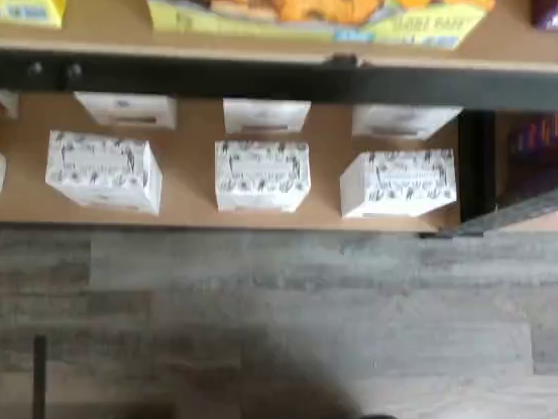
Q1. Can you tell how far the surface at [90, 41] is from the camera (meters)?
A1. 0.304 meters

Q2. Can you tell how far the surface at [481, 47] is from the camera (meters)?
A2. 0.319 meters

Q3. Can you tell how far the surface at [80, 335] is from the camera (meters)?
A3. 0.974 meters

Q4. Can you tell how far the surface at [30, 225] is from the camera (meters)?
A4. 0.994 meters

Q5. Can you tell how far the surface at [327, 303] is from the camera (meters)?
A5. 1.010 meters

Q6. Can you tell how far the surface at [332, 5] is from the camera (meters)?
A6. 0.271 meters

